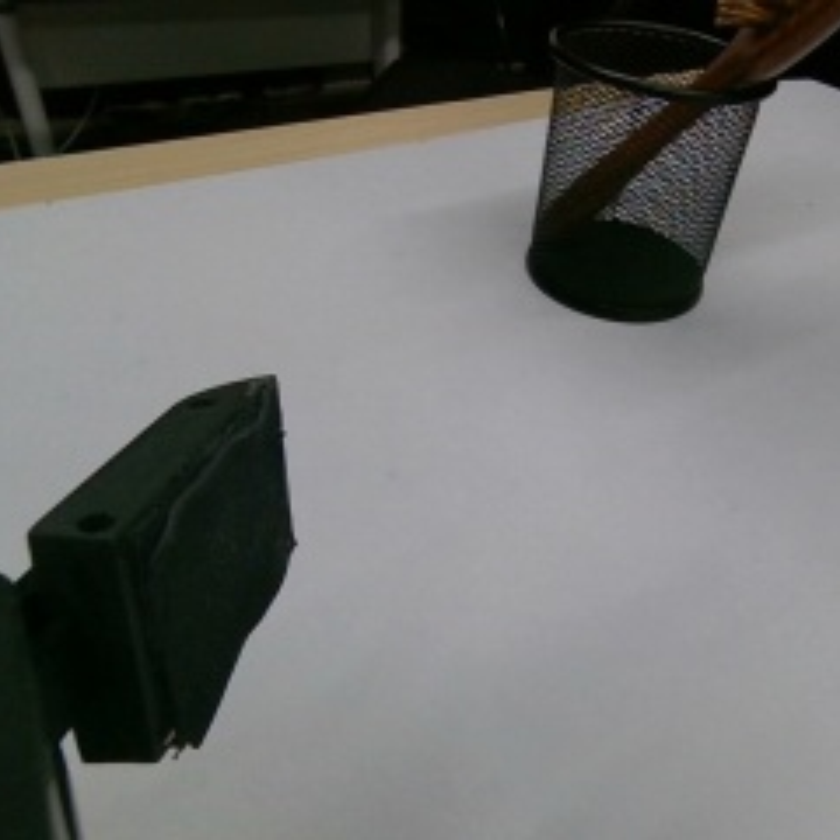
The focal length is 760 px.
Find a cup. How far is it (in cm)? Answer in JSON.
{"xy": [645, 148], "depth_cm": 28.0}
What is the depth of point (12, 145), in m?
1.656
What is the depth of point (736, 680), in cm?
20.4
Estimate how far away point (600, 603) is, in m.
0.217
